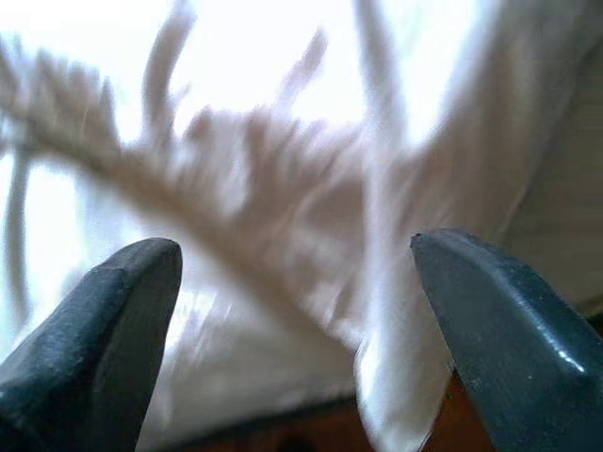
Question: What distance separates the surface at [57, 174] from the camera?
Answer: 20.1 cm.

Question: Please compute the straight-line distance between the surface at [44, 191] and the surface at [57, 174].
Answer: 1.1 cm.

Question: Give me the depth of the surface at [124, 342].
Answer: 6.4 cm.

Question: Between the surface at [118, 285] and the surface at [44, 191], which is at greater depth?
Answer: The surface at [44, 191].

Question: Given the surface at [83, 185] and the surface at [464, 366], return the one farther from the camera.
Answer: The surface at [83, 185].

